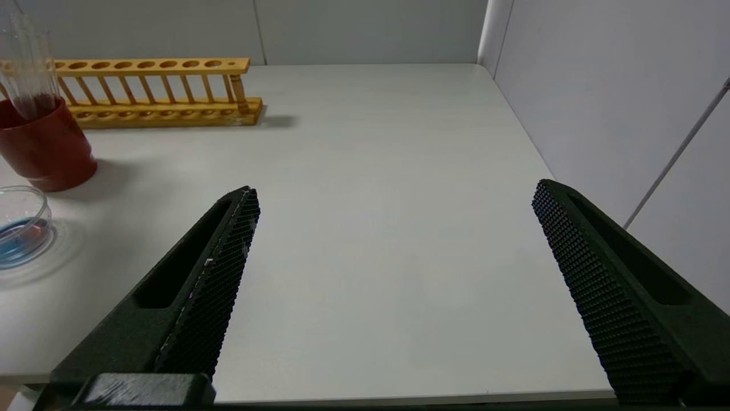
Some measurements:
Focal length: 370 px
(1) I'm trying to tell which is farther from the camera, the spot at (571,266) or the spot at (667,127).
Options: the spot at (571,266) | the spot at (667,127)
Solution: the spot at (667,127)
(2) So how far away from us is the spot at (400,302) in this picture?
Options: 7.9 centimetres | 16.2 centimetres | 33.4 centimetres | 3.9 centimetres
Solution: 33.4 centimetres
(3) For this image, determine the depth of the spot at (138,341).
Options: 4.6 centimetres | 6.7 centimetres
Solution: 6.7 centimetres
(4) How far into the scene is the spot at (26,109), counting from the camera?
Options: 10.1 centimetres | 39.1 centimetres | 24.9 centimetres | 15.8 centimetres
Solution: 39.1 centimetres
